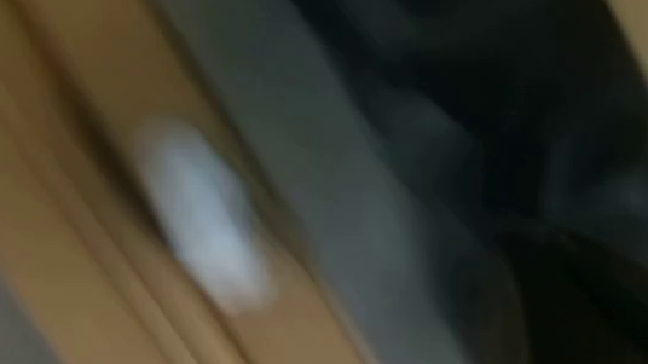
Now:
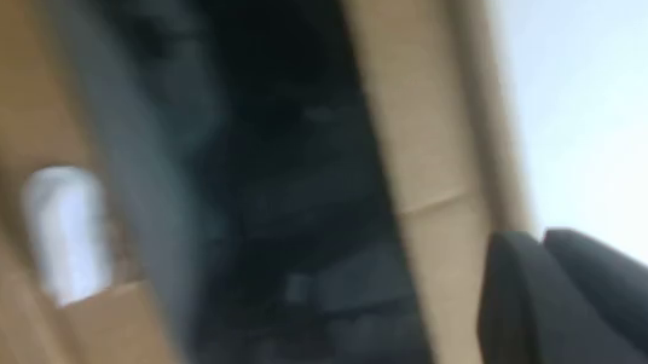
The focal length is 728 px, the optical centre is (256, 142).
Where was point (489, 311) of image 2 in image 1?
on the gripper
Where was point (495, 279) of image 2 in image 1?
on the gripper
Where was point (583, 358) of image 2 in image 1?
on the gripper
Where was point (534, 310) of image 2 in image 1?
on the gripper
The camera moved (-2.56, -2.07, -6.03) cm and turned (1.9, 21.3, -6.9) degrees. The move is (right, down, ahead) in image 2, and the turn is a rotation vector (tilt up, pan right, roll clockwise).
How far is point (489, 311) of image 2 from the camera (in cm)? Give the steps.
Same point in image 1: it moves with the camera, so can't triangulate
Depth ≈ 11.4 cm
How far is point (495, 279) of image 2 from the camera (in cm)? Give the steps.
Same point in image 1: it moves with the camera, so can't triangulate
Depth ≈ 10.8 cm
